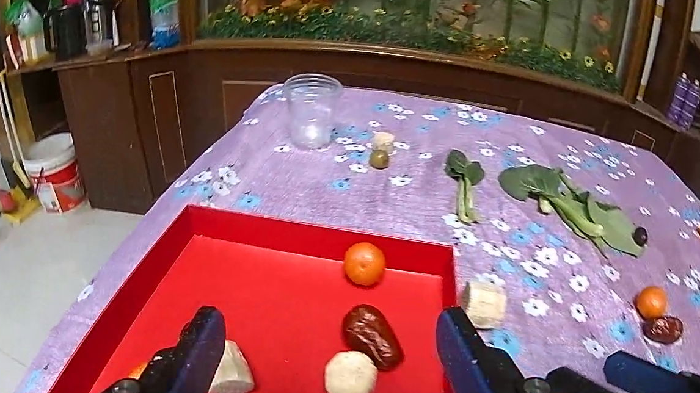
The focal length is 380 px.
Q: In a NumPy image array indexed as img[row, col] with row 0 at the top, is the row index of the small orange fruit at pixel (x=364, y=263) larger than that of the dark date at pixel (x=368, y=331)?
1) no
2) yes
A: 1)
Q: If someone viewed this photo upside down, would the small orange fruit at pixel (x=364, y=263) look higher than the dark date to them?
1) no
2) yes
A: 1)
